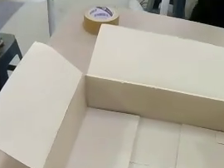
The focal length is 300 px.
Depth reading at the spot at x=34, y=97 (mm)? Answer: About 524 millimeters.
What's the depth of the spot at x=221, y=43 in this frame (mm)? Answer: 912 millimeters.
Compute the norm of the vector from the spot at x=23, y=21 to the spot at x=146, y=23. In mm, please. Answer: Just about 1923 millimeters.
